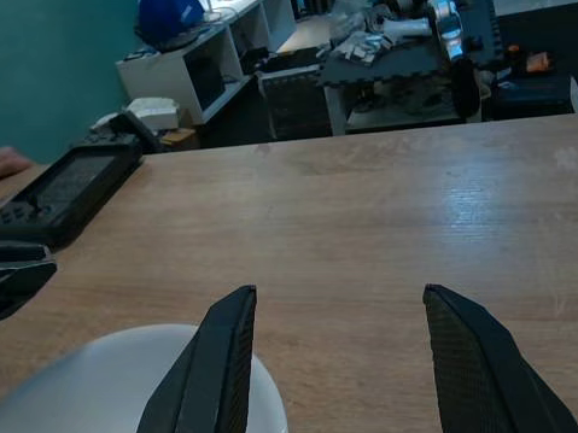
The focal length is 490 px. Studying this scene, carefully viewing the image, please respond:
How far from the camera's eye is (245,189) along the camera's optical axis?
47.5 centimetres

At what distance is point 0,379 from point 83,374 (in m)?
0.125

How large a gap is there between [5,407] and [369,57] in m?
1.392

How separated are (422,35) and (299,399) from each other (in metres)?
1.397

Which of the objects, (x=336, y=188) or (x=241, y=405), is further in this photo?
(x=336, y=188)

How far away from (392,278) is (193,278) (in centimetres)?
14.8

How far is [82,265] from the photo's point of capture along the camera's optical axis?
431 mm

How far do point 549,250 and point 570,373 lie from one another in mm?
93

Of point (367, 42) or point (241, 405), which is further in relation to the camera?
point (367, 42)

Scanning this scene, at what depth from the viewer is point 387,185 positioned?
0.413 meters

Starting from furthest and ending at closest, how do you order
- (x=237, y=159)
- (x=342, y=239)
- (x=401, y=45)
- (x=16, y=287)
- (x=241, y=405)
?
(x=401, y=45) → (x=237, y=159) → (x=342, y=239) → (x=16, y=287) → (x=241, y=405)

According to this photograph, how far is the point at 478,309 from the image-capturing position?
92 millimetres

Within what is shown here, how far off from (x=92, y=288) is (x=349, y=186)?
0.229 m

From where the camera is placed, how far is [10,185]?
691mm

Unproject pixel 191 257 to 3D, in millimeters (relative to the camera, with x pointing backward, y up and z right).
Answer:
(-393, -33, -78)

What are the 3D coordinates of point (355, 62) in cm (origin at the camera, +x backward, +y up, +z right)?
(-148.8, 45.9, 19.7)

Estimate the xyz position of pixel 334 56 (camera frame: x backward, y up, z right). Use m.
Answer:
(-1.555, 0.498, 0.142)

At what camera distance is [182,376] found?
0.247ft

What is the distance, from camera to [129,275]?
39.5 cm

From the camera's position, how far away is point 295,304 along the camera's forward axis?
319 millimetres

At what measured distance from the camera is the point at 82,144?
2.010 ft

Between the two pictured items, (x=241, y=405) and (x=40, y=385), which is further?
(x=40, y=385)

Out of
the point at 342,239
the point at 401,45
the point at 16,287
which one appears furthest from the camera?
the point at 401,45
